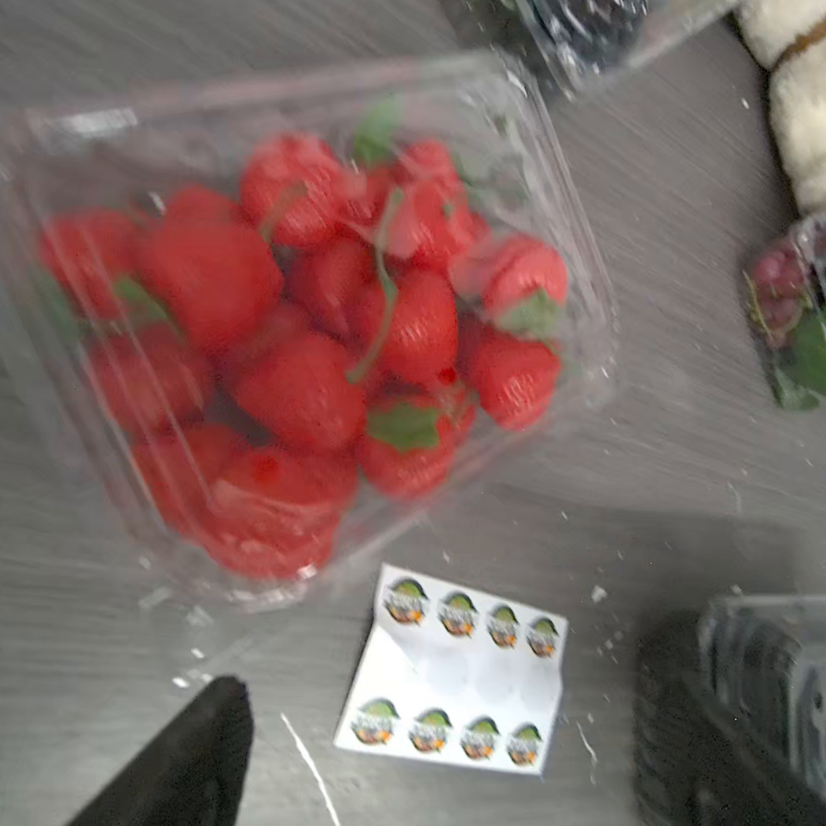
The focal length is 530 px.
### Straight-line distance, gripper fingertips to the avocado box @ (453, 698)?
17.7 cm

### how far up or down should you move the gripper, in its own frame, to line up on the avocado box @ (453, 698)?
14.2 cm down

